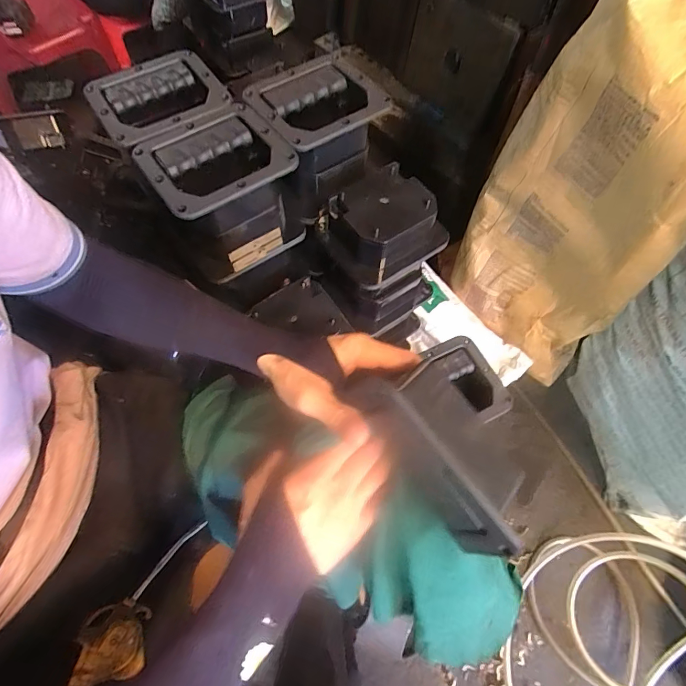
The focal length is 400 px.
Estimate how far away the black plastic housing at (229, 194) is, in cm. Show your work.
Opposite edges: (203, 117), (277, 255)
Actual span ≈ 19.8 cm
Apparent span = √((277 − 203)² + (255 − 117)²) = 157 px
Distance = focal length × actual span / apparent span = 400 × 19.8 / 157 = 50.4 cm
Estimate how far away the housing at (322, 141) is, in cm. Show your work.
Opposite edges: (249, 85), (314, 220)
Actual span ≈ 20.4 cm
Apparent span = √((314 − 249)² + (220 − 85)²) = 150 px
Distance = focal length × actual span / apparent span = 400 × 20.4 / 150 = 54.4 cm
